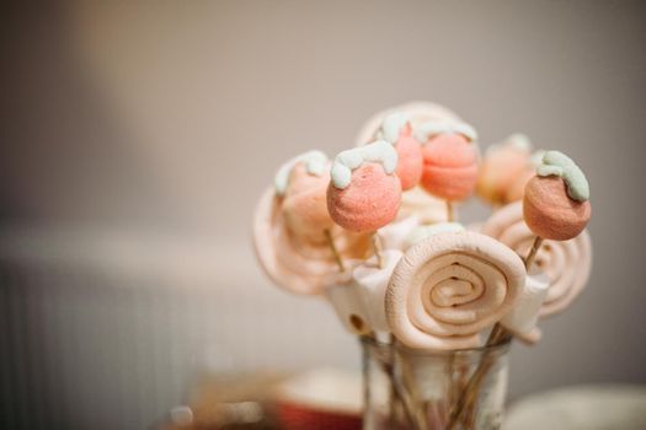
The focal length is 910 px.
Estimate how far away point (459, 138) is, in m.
0.462
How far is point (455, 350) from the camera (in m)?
0.456
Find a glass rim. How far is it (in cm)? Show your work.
Location: (436, 353)
Edge pixels: (359, 342), (506, 349)
Apparent size = √((506 - 359)² + (349 - 342)²) = 147 px
Real size ≈ 7.5 cm
Distance = focal length × real size / apparent size = 910 × 7.5 / 147 = 46.4 cm
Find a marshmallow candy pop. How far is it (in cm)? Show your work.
Location: (303, 229)
Edge pixels: (294, 157), (310, 294)
Apparent size = √((310 - 294)² + (294 - 157)²) = 138 px
Real size ≈ 7.4 cm
Distance = focal length × real size / apparent size = 910 × 7.4 / 138 = 48.8 cm
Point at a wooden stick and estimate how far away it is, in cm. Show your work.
Location: (334, 250)
Edge pixels: (325, 229), (343, 270)
Apparent size = √((343 - 325)² + (270 - 229)²) = 45 px
Real size ≈ 2.4 cm
Distance = focal length × real size / apparent size = 910 × 2.4 / 45 = 48.5 cm
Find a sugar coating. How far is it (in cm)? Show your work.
Location: (362, 157)
Edge pixels: (330, 173), (395, 150)
Apparent size = √((395 - 330)² + (173 - 150)²) = 69 px
Real size ≈ 3.2 cm
Distance = focal length × real size / apparent size = 910 × 3.2 / 69 = 42.2 cm
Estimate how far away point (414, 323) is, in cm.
44.0
